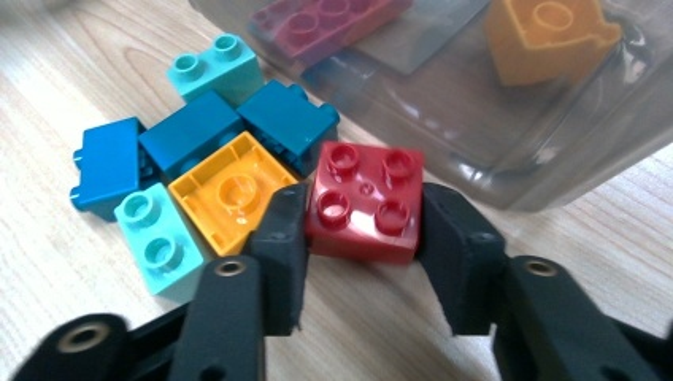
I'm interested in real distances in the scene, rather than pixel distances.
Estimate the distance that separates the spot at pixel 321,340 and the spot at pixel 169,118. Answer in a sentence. The actual distance between the spot at pixel 321,340 and the spot at pixel 169,118 is close to 9.0 centimeters.
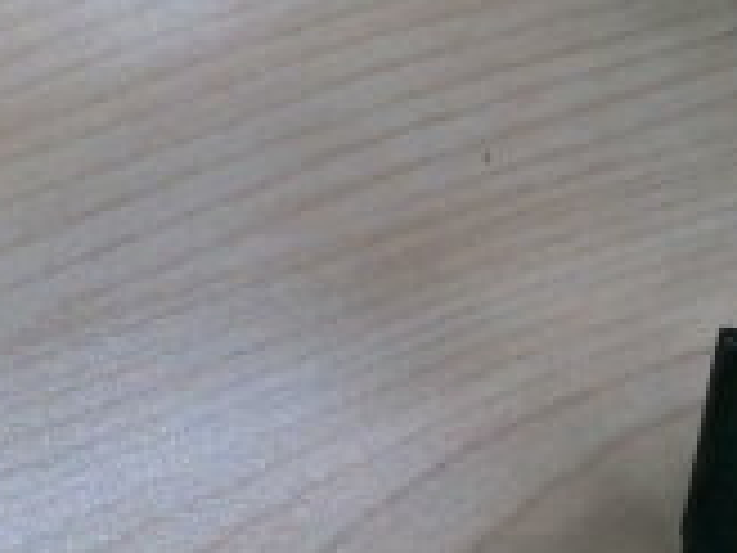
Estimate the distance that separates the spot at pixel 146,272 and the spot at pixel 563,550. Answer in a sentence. The actual distance between the spot at pixel 146,272 and the spot at pixel 563,550 is close to 5.4 centimeters.
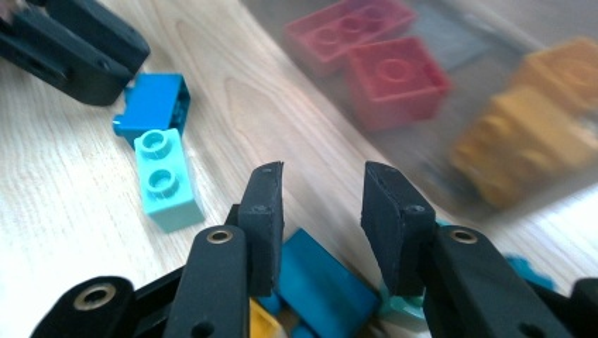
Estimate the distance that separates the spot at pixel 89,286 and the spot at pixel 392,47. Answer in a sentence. The actual distance between the spot at pixel 89,286 and the spot at pixel 392,47 is close to 12.7 centimeters.
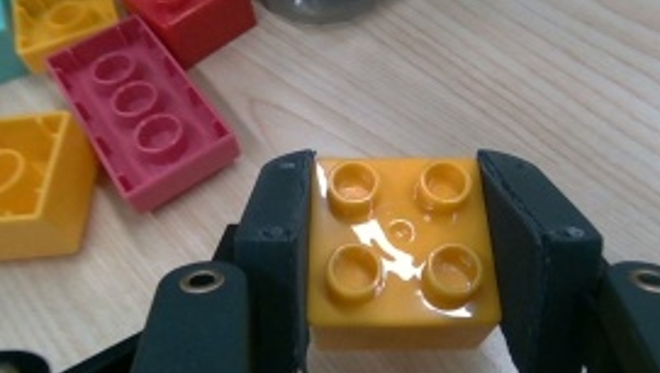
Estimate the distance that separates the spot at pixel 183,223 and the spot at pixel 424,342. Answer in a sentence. The actual distance between the spot at pixel 183,223 and the spot at pixel 424,342 is close to 7.9 centimeters.
